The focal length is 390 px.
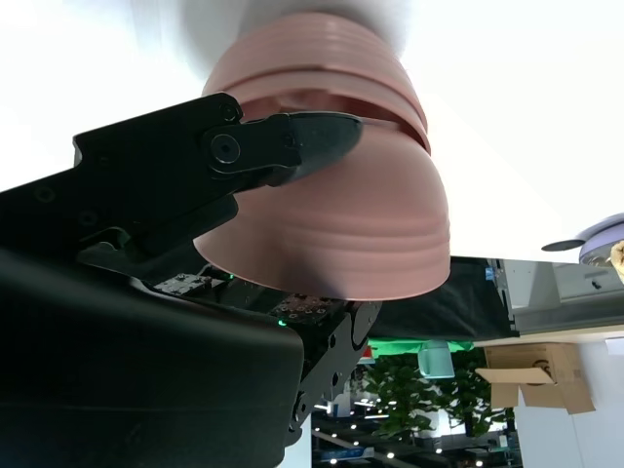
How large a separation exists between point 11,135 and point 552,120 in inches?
15.92

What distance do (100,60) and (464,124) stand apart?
0.246 meters

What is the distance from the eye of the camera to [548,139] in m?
0.313

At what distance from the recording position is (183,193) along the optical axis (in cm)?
8.3

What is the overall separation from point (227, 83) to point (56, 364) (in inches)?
5.13

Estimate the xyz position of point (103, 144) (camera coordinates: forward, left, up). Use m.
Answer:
(0.073, 0.040, 0.018)

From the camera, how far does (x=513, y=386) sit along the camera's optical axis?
2039 millimetres

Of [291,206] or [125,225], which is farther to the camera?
[291,206]

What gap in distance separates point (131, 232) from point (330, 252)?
2.32 inches

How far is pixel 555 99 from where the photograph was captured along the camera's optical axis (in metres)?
0.263

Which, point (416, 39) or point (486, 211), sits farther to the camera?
point (486, 211)

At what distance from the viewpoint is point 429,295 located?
0.932 meters

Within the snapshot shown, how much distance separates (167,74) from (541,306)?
1.974 meters

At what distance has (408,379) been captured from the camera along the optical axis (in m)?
3.518

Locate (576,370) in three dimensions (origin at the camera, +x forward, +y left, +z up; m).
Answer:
(1.804, -1.244, -0.635)

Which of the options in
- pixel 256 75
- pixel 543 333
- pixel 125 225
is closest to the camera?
pixel 125 225

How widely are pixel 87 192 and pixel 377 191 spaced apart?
0.082 metres

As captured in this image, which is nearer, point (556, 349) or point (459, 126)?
point (459, 126)

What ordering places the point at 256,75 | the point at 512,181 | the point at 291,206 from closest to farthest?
the point at 291,206 → the point at 256,75 → the point at 512,181

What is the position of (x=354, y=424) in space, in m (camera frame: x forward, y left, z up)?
(4.454, -0.462, -2.193)

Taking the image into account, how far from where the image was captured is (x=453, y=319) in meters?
0.933

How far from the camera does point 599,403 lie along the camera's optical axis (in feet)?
5.748

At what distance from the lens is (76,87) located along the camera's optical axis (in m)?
0.237
